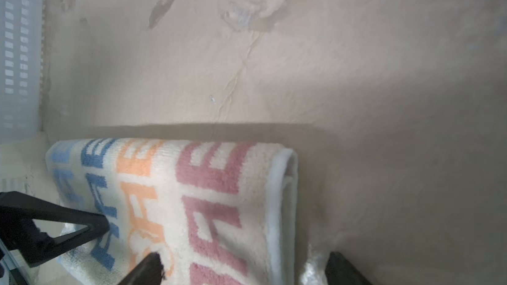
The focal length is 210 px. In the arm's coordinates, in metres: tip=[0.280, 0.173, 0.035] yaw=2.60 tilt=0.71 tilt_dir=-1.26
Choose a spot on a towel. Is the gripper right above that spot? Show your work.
Towel: pixel (197, 202)
Spot straight below the gripper: (246, 263)
Error right in the image ≈ -0.026 m
Error up in the image ≈ 0.025 m
Image right, in the arm's axes = (cos(yaw), sin(yaw)) = (cos(2.60), sin(2.60)) = (-0.857, 0.516)
Image up, in the arm's axes = (-sin(yaw), cos(yaw)) = (-0.516, -0.857)
Move = error right · image right + error up · image up = -0.026 · (-0.857, 0.516) + 0.025 · (-0.516, -0.857) = (0.009, -0.035) m
New position = tip + move = (0.280, 0.173) + (0.009, -0.035) = (0.289, 0.138) m
Distance to move = √(0.009² + (-0.035)²) = 0.036 m
Lined up (within 0.02 m)? 0.036 ≥ 0.02, so no
